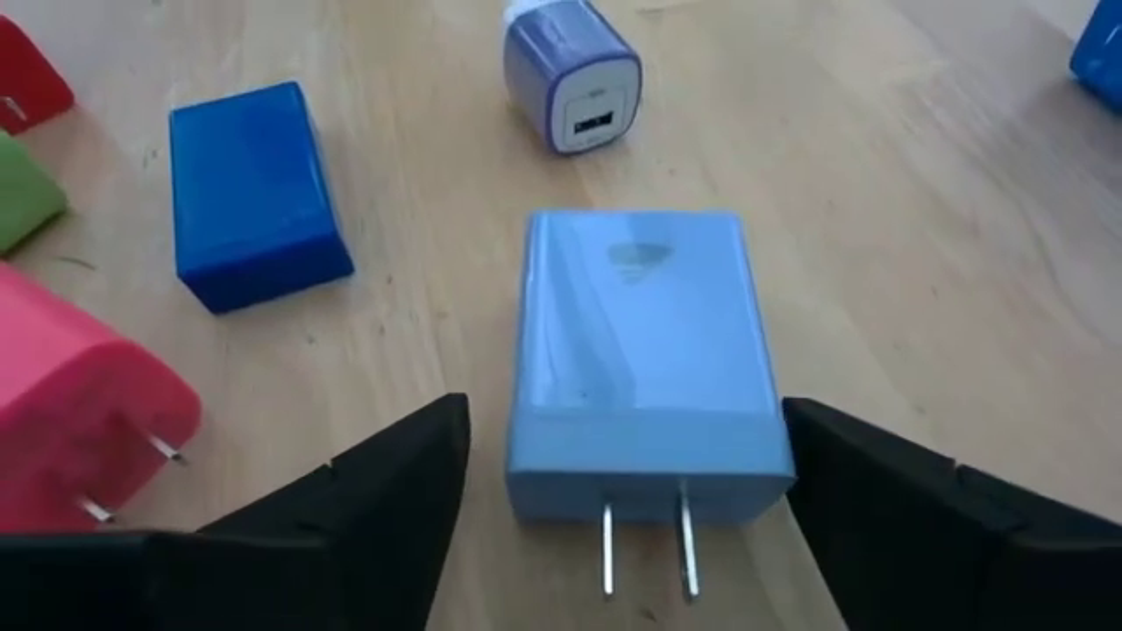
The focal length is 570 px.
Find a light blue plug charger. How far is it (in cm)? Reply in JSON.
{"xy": [640, 353], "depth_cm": 9.5}
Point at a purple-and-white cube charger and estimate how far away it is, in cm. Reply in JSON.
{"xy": [570, 72], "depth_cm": 14.1}
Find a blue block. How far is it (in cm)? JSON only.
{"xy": [255, 195], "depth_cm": 13.1}
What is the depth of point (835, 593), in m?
0.085
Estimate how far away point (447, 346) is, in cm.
12.7
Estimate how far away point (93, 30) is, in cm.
19.9
